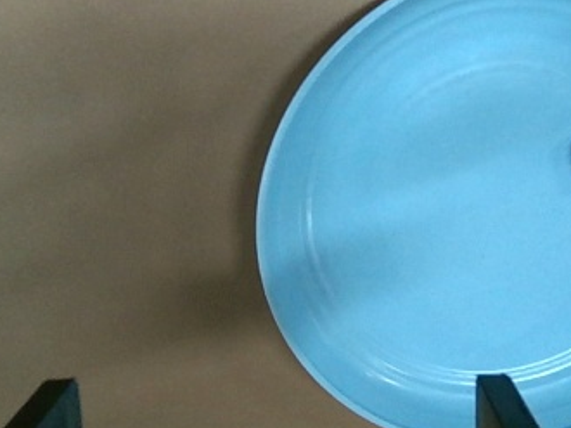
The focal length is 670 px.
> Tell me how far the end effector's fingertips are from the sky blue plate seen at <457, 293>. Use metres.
Approximately 0.130m.
